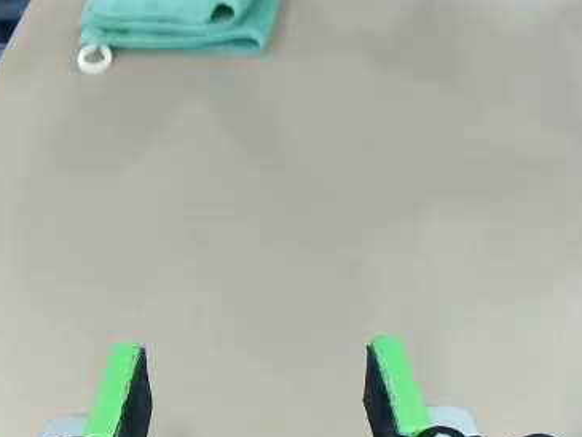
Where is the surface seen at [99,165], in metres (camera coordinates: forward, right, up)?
(0.424, -0.146, 0.041)

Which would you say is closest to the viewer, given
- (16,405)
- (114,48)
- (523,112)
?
(16,405)

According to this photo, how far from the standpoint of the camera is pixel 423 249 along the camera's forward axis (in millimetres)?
383

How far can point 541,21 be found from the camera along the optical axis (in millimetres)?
494

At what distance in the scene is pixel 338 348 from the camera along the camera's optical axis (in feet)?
1.154

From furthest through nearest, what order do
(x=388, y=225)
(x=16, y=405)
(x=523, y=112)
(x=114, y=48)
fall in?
(x=114, y=48) → (x=523, y=112) → (x=388, y=225) → (x=16, y=405)

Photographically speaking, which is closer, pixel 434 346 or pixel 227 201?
pixel 434 346

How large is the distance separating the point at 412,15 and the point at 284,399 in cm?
35.3

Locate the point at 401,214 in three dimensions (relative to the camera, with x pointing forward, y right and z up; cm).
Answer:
(39.6, 7.6, 0.3)

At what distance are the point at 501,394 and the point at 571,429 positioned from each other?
54 millimetres

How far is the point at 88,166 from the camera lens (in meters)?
0.423

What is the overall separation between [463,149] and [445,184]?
36mm

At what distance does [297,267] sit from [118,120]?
7.54 inches

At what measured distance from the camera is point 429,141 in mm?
427

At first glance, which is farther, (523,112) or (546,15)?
(546,15)

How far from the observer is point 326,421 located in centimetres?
32.9

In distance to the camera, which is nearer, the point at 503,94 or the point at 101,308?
the point at 101,308

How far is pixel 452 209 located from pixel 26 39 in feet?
1.374

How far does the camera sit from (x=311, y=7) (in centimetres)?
50.3

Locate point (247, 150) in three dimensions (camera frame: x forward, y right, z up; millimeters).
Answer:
(426, -32, 50)

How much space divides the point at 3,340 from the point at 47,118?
192mm

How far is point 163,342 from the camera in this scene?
355mm

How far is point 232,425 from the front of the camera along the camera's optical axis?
32.9 cm
